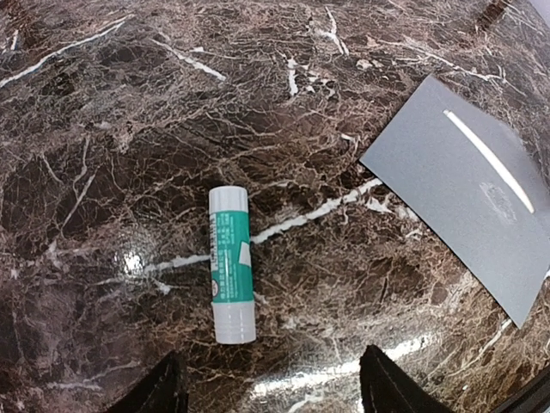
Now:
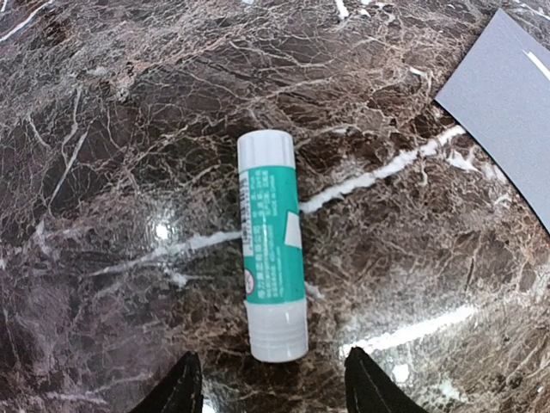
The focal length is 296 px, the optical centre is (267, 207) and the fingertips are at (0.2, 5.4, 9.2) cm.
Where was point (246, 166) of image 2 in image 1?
[214, 210]
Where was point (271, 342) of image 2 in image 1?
[230, 329]
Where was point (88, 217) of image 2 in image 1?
[95, 240]
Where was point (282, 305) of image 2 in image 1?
[236, 303]
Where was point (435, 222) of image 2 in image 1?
[353, 251]
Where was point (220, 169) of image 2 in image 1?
[196, 210]
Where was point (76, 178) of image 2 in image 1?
[85, 210]
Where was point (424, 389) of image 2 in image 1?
[352, 378]
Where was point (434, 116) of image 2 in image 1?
[357, 172]
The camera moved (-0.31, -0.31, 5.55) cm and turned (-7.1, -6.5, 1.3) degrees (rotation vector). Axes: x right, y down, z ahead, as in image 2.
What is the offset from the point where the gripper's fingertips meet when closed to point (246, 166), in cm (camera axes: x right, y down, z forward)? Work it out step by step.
Match in image 1: (214, 210)
Lens distortion: small
With the camera's turn undone = (214, 210) rotated by (7.1, 6.5, -1.3) degrees = (248, 174)
Parallax in y = 174 - 166 = 8 px, too small to triangulate
Estimated depth: about 11.2 cm
Right of the camera = (x - centre x) * depth / focal length = (246 - 267) * 11.2 / 296 = -0.8 cm
Down from the camera = (y - centre y) * depth / focal length = (166 - 207) * 11.2 / 296 = -1.6 cm
From the fingertips = (right, down, depth) - fingertips = (-0.8, -1.6, 11.2) - (0.2, 5.4, 9.2) = (-1.0, -7.0, 2.0) cm
Between the fingers? no
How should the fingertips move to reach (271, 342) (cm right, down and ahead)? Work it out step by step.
Match in image 1: (230, 329)
Lens distortion: small
With the camera's turn undone = (230, 329) rotated by (7.1, 6.5, -1.3) degrees = (267, 288)
Parallax in y = 288 - 342 = -54 px
Pixels from centre = 288 - 207 = 81 px
Depth = (focal length * move down - pixels from centre * move ahead) / parallax = (296 * (-0.31) - 81 * 5.55) / (-54) = (-91.76 - 449.55) / (-54) = -541.31 / (-54) = 10.0 cm
Right of the camera: about 0.2 cm
Down from the camera: about 4.9 cm
From the fingertips = (right, down, depth) - fingertips = (0.2, 4.9, 10.0) - (0.2, 5.4, 9.2) = (0.0, -0.5, 0.8) cm
Between the fingers? maybe
